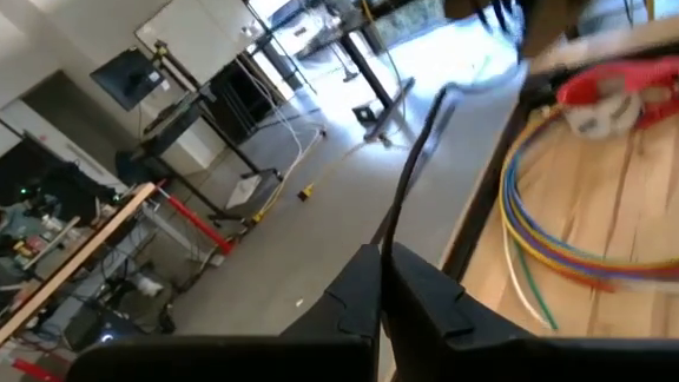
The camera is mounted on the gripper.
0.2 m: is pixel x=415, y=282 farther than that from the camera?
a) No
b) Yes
a) No
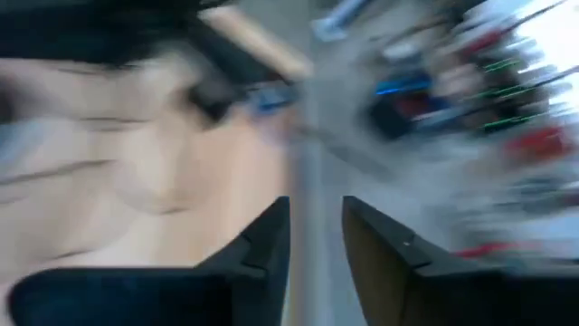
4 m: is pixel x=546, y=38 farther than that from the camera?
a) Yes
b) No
b) No
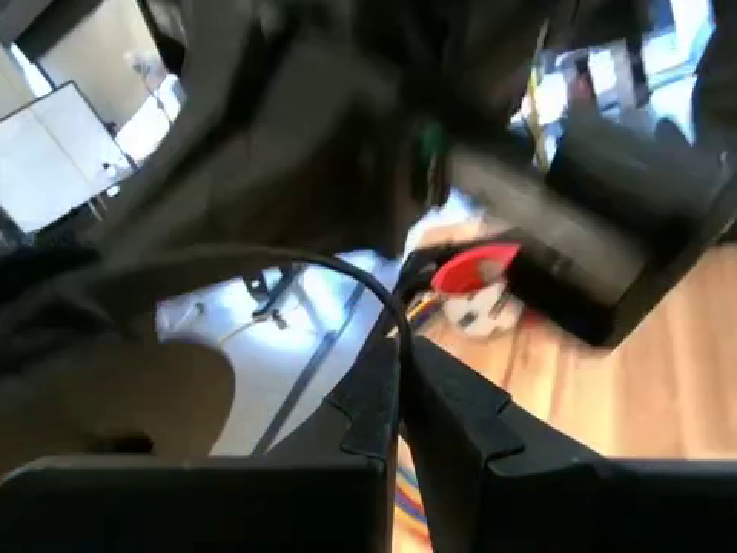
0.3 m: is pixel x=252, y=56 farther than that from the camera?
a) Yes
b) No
b) No
